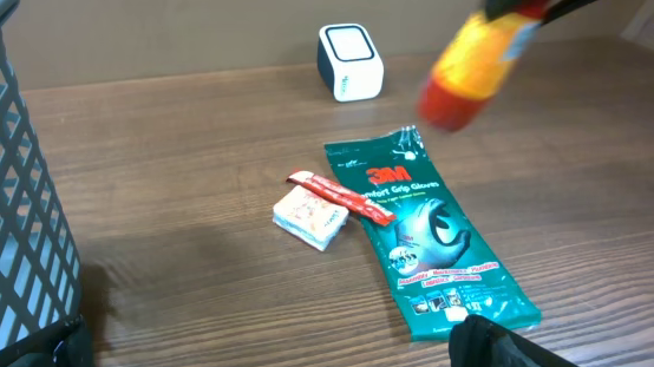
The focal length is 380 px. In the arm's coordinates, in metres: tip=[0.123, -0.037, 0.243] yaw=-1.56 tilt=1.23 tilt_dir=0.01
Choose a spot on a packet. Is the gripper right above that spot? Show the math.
Packet: at (450, 281)
Spot straight below the gripper: below the picture
Offset right in the picture ≈ 0.182 m
Offset up in the picture ≈ 0.173 m
Picture right, in the arm's axes = (cos(yaw), sin(yaw)) = (cos(-1.56), sin(-1.56)) = (0.011, -1.000)
Picture up, in the arm's axes = (-sin(yaw), cos(yaw)) = (1.000, 0.011)
Move = offset right · picture right + offset up · picture up = 0.182 · (0.011, -1.000) + 0.173 · (1.000, 0.011) = (0.175, -0.180) m
Target = tip + move = (0.123, -0.037) + (0.175, -0.180) = (0.298, -0.217) m
Length of the move = √(0.175² + (-0.180)²) = 0.251 m
Lined up (within 0.02 m)? 0.251 ≥ 0.02, so no
